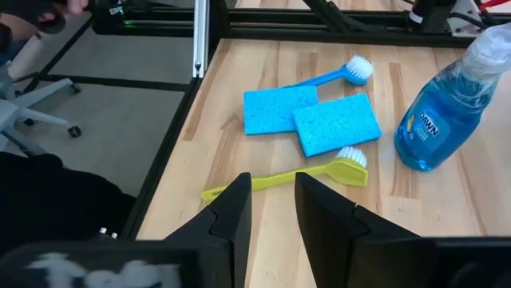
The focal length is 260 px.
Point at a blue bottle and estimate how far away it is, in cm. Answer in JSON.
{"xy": [441, 120], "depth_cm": 25.1}
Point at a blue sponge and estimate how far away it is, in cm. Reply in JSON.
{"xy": [336, 124], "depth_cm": 33.5}
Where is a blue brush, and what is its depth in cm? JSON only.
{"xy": [355, 71], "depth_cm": 37.9}
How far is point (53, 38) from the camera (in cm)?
215.2
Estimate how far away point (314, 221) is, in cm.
9.0
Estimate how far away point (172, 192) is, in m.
0.33
